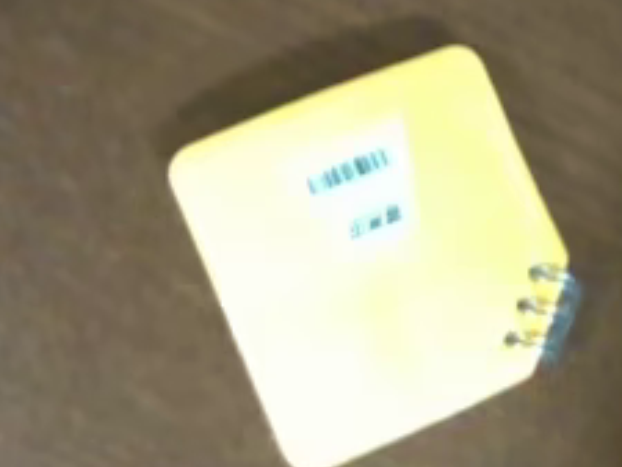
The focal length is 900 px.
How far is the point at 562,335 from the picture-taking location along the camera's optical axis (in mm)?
216

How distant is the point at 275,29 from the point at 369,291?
7.4 cm

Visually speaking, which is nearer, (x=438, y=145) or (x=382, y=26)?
(x=438, y=145)

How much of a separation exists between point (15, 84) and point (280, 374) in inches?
3.80

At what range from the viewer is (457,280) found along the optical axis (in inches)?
8.25

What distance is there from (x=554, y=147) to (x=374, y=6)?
0.197 feet

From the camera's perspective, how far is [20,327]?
223 millimetres

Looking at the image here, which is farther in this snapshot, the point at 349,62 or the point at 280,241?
the point at 349,62

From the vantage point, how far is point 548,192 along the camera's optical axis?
0.752ft

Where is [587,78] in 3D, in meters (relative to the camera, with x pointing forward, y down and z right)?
(0.233, -0.042, 0.074)

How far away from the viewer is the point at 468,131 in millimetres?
215

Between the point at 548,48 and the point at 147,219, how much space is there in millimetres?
113

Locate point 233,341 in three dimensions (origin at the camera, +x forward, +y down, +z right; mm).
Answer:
(223, 26, -18)

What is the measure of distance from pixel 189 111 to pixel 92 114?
23 mm

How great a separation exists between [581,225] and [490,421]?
5.6 cm

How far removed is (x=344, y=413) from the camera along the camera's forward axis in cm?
20.8

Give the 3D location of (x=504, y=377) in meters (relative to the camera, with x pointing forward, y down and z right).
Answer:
(0.206, 0.034, 0.045)

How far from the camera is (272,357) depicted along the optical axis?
211 millimetres

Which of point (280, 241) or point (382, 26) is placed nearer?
point (280, 241)

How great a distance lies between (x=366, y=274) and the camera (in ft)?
0.691

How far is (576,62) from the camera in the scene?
0.768ft
